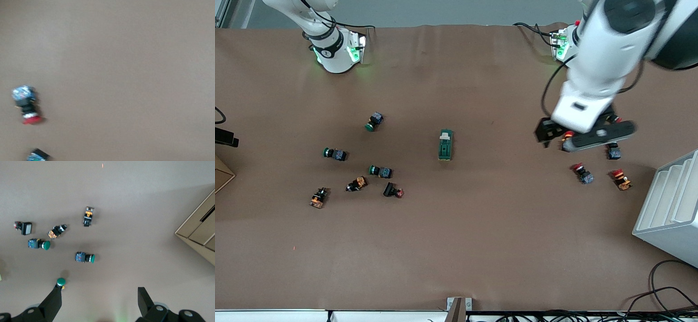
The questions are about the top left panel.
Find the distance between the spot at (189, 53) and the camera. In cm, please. 55.3
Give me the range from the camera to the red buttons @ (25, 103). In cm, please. 55.8
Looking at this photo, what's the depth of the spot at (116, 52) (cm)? 56.7
